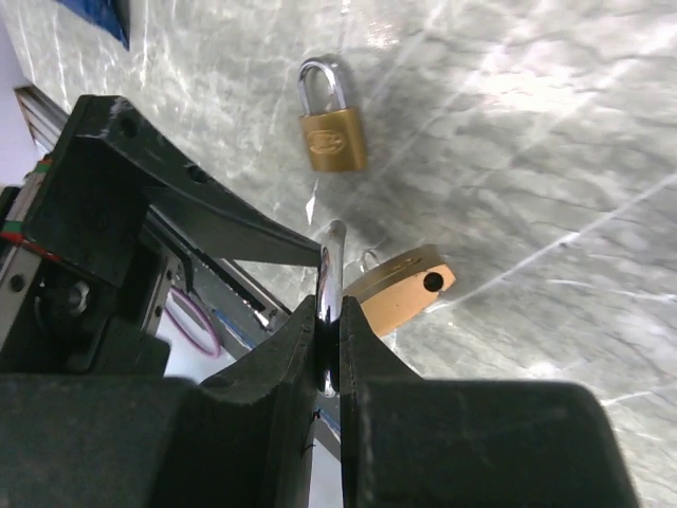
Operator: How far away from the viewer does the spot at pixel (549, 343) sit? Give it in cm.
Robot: 20.0 centimeters
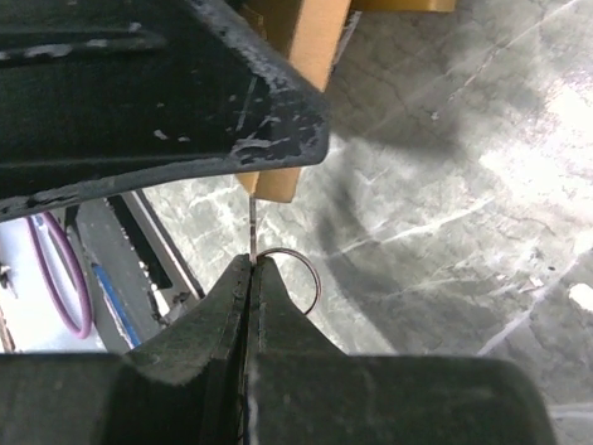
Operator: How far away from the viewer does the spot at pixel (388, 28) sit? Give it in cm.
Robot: 12.2 centimeters
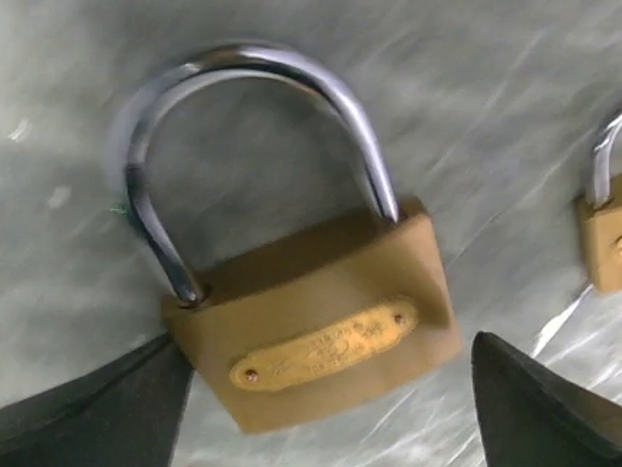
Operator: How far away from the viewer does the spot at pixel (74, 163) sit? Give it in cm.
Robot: 12.2 centimeters
